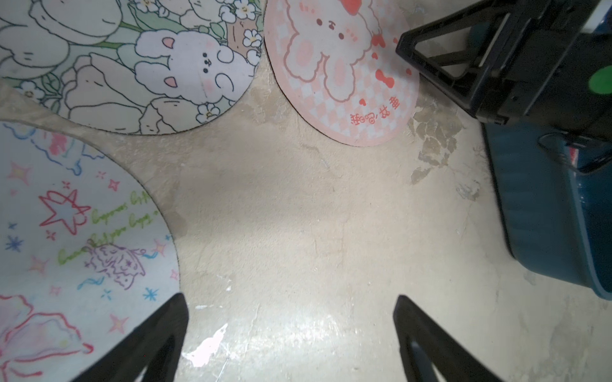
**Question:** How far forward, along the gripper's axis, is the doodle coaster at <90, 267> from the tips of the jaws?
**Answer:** ~2.9 cm

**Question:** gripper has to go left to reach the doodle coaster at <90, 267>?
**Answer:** yes

